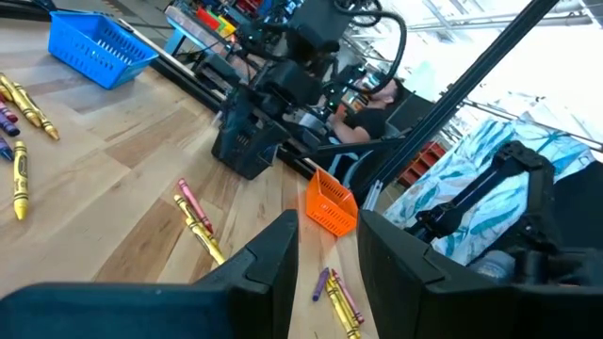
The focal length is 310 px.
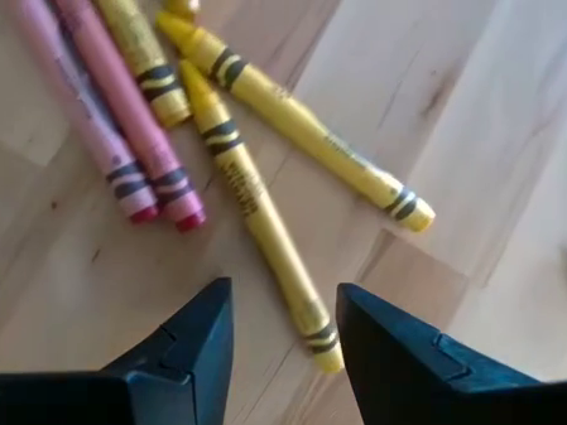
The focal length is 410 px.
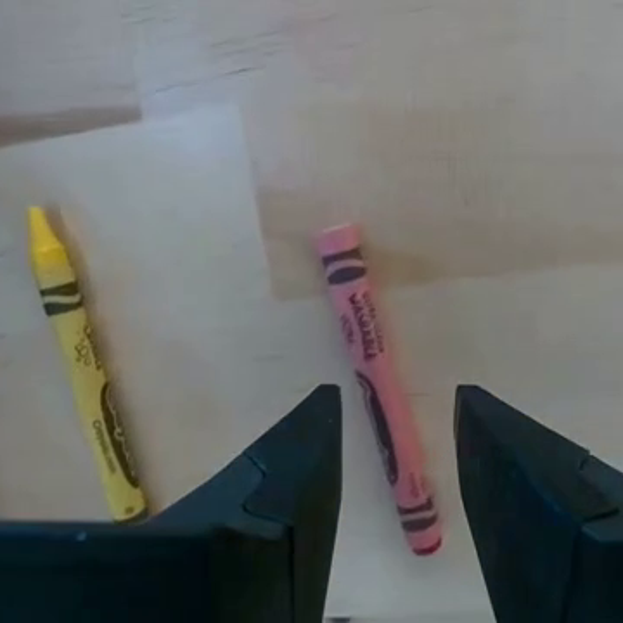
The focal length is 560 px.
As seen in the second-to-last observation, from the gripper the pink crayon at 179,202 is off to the left.
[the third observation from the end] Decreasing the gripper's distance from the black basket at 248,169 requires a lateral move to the left.
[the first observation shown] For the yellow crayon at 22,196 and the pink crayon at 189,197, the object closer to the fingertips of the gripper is the yellow crayon.
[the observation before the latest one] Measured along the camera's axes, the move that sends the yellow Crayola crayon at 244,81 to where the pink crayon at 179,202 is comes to 1.6 cm to the left, 3.1 cm down and 0.3 cm back.
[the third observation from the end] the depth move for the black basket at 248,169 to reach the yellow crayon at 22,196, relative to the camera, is closer
